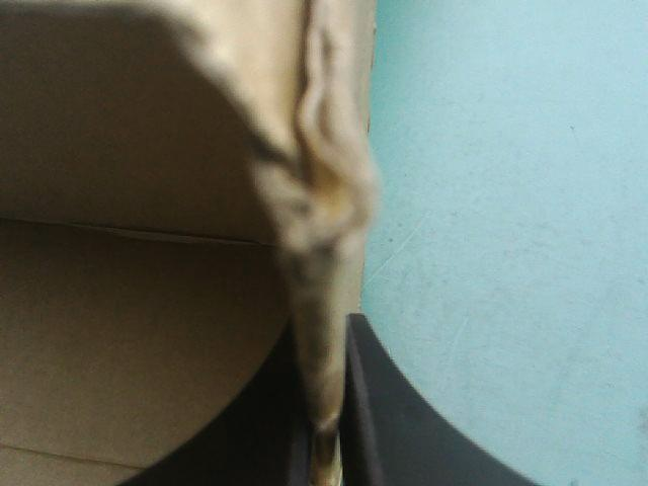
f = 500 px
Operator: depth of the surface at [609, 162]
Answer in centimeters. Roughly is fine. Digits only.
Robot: 25
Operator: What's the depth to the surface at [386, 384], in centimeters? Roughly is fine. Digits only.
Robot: 9
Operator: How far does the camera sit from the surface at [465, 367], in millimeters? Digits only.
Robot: 203
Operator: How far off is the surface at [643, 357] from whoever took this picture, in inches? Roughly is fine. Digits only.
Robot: 8
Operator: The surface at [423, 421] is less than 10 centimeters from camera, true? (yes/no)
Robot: yes
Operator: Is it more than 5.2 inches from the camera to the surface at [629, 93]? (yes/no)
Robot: yes
